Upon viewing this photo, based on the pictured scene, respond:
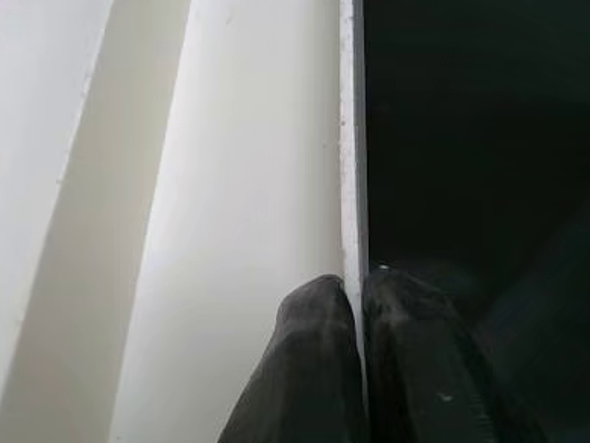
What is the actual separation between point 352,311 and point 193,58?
0.142m

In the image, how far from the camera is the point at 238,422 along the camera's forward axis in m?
0.066

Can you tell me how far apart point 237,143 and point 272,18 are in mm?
47

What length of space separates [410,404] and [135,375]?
9.0 centimetres

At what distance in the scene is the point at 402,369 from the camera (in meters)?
0.066

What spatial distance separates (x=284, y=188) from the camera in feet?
0.528

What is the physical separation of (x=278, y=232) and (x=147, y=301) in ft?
0.119

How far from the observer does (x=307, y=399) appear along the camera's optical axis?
0.200 ft

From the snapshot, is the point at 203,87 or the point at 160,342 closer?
the point at 160,342

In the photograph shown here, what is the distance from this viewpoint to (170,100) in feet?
0.658

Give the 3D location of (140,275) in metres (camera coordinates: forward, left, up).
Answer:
(0.156, 0.039, -0.014)

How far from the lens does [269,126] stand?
0.575ft

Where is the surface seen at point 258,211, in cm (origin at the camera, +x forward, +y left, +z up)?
(16.0, 0.9, 0.2)

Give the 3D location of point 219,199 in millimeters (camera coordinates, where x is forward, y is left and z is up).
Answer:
(166, 20, 6)

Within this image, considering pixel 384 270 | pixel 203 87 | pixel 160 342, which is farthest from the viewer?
pixel 203 87

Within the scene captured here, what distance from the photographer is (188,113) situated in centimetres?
19.0

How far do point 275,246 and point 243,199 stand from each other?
0.020 metres

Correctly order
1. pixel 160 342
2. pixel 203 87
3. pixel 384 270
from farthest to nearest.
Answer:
pixel 203 87, pixel 160 342, pixel 384 270

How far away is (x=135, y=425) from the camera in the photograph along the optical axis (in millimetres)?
128

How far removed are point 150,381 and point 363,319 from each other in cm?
6.8

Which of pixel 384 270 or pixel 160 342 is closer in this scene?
pixel 384 270

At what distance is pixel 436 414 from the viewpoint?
61 millimetres
